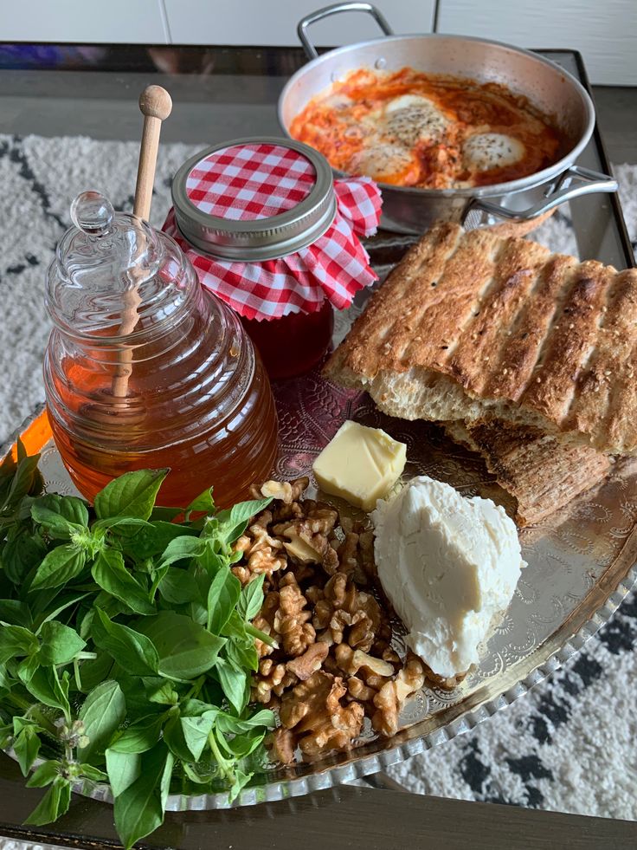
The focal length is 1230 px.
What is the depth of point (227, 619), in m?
0.426
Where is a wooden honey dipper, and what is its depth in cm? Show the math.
Position in the image: (145, 179)
Edge pixels: (91, 460), (158, 86)
Size in pixels = √((158 − 91)² + (460 − 86)²) = 380 px
Actual size ≈ 15.0 cm
Depth = focal length × actual size ÷ size in pixels = 1230 × 15.0 ÷ 380 = 48.6 cm
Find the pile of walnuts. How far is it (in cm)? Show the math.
Position in the image: (321, 626)
Edge pixels: (287, 483), (347, 748)
Size in pixels = √((347 − 287)² + (748 − 483)²) = 272 px
Actual size ≈ 10.4 cm
Depth = focal length × actual size ÷ size in pixels = 1230 × 10.4 ÷ 272 = 47.0 cm
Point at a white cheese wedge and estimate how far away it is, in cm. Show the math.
Position in the image: (447, 569)
Edge pixels: (427, 477), (466, 671)
Size in pixels = √((466 − 427)² + (671 − 477)²) = 198 px
Actual size ≈ 7.6 cm
Depth = focal length × actual size ÷ size in pixels = 1230 × 7.6 ÷ 198 = 47.2 cm
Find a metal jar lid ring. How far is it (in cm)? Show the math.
Position in the image: (257, 228)
Edge pixels: (177, 221), (335, 204)
Size in pixels = √((335 − 177)² + (221 − 204)²) = 159 px
Actual size ≈ 6.7 cm
Depth = focal length × actual size ÷ size in pixels = 1230 × 6.7 ÷ 159 = 51.8 cm
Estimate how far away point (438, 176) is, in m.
0.708
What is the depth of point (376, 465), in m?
0.523
